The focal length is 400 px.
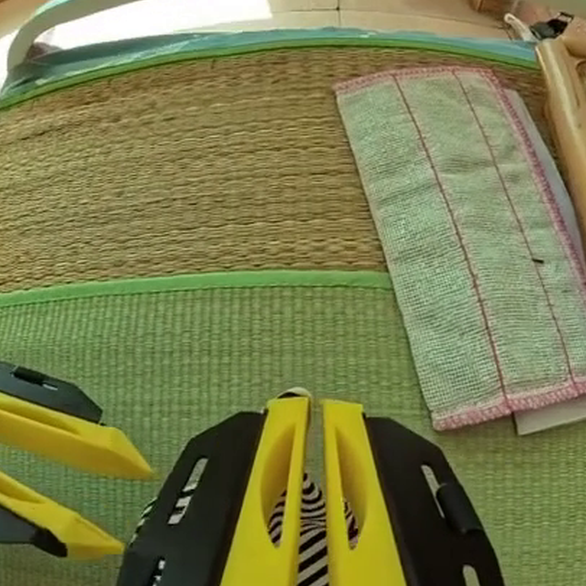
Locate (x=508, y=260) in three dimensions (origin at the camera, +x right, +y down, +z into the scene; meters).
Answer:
(0.204, -0.041, 0.359)

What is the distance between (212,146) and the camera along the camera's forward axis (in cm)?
46.2

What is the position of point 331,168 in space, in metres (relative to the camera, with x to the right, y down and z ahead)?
(0.039, -0.136, 0.435)

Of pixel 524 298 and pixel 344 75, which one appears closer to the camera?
pixel 524 298

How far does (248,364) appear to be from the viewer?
35.9cm

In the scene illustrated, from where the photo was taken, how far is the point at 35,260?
0.429 m

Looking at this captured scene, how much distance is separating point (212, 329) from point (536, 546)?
14.31 inches

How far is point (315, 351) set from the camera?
1.176 ft

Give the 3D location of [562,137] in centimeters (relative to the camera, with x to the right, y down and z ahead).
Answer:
(27.2, -18.2, 36.5)

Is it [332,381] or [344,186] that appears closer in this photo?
[332,381]

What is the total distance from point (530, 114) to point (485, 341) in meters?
0.334

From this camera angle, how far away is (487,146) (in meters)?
0.415

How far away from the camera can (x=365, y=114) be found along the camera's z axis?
0.443m

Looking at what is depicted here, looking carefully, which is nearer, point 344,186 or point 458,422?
point 458,422

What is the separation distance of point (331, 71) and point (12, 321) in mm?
479

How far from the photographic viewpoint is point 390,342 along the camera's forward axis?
14.00 inches

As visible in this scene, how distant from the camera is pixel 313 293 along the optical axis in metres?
0.379

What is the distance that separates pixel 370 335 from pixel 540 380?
0.524 feet

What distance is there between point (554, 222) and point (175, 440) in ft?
1.430

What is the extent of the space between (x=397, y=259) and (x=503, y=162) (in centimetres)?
17.5

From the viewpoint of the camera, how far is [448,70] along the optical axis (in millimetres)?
455
